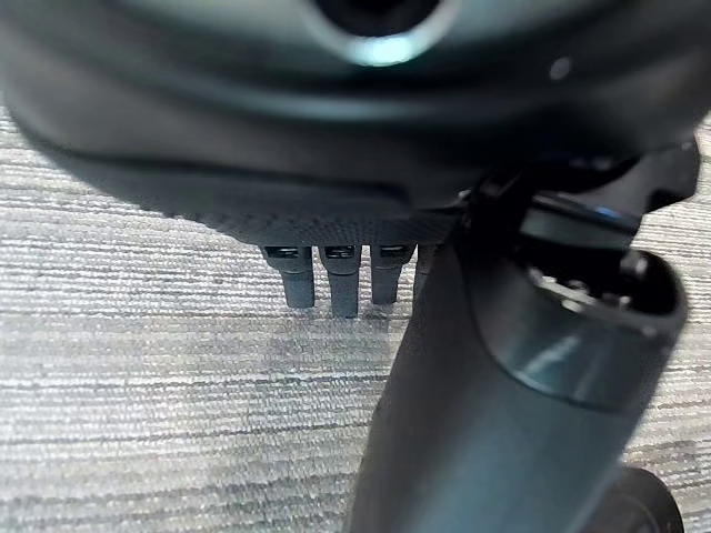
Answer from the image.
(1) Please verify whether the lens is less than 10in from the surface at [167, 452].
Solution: Yes
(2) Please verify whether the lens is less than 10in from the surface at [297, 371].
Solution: Yes
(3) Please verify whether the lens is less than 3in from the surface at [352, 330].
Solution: No
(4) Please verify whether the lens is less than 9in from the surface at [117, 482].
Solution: Yes
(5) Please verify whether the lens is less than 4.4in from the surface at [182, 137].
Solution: Yes
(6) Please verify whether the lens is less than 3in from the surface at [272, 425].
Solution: No
